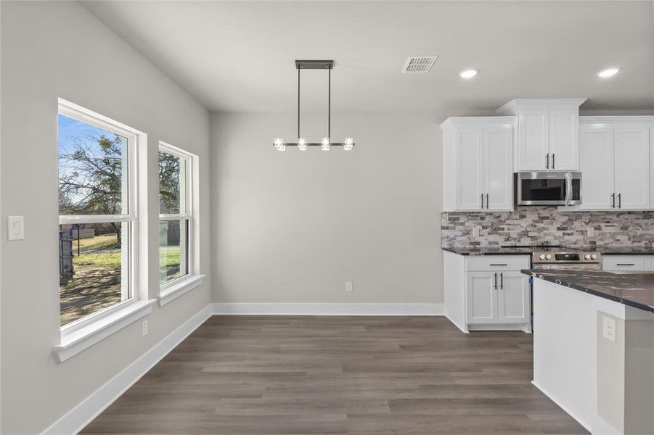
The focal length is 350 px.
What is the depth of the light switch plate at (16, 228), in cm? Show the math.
Edge pixels: (15, 215), (15, 240)
Physical size ~ 12.6 cm
Size in pixels = 240 - 215 = 25 px
Distance = focal length * physical size / size in pixels = 350 * 12.6 / 25 = 176.4 cm
